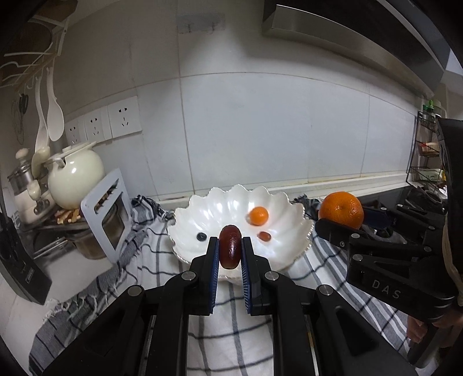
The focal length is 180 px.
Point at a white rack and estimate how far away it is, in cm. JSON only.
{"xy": [97, 235], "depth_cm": 26.2}
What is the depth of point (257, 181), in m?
0.49
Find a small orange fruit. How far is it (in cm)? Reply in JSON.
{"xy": [258, 215], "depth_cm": 39.8}
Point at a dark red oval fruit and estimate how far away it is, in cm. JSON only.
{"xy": [230, 249], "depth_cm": 11.5}
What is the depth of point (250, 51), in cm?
31.4
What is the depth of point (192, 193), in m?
0.48
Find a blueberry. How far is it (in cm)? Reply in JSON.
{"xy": [201, 237], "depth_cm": 37.0}
